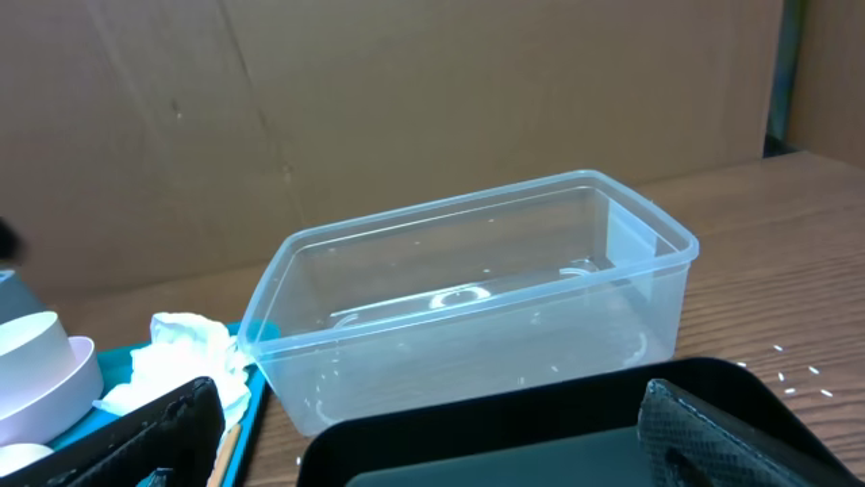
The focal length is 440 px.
In gripper coordinates, how is the small pale round bowl seen at [43, 418] offset from the fingertips? A rough figure will do. Reply in plain English.
The fingertips need to go 319mm left, 211mm down and 192mm forward.
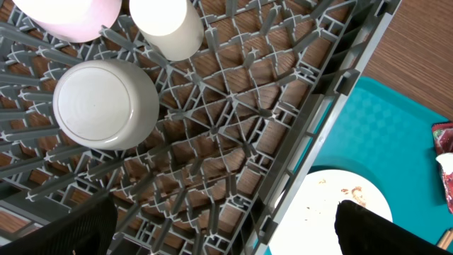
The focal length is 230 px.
In gripper coordinates, how is the plate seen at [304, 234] offset from the fingertips? A rough figure will do. Reply in plain English.
The fingertips need to go 121mm right, 233mm down and 176mm forward.
